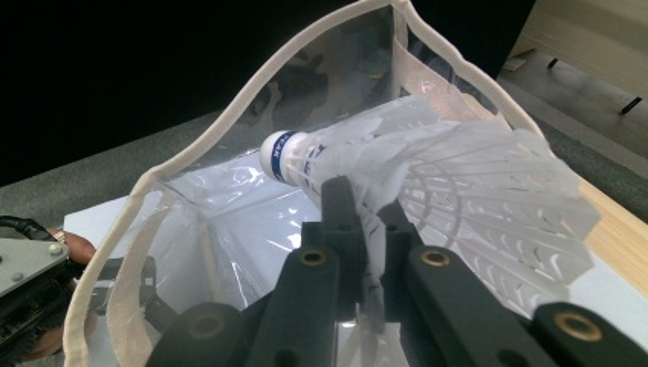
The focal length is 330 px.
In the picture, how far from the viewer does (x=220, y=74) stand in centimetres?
131.7

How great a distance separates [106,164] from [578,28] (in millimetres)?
1941

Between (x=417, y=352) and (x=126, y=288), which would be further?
(x=126, y=288)

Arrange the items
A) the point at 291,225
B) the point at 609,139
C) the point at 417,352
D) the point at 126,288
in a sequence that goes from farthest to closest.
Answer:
the point at 609,139
the point at 291,225
the point at 126,288
the point at 417,352

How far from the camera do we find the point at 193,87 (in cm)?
130.9

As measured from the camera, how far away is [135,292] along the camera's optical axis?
0.215 metres

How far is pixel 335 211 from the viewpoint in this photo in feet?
0.290

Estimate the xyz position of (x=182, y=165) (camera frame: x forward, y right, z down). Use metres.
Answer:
(0.180, -0.077, -0.009)

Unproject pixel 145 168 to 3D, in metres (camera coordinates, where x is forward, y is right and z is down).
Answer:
(1.352, -0.725, -0.057)

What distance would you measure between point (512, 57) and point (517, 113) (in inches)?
78.99

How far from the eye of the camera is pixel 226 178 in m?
0.405

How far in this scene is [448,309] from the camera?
56mm

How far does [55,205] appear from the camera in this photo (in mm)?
1267

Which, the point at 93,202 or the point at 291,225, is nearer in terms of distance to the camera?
the point at 291,225

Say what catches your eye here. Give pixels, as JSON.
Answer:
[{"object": "shuttlecock", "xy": [457, 175]}]

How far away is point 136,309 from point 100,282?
0.035m

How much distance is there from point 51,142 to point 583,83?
2.337 meters

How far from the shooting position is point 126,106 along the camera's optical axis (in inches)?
48.68
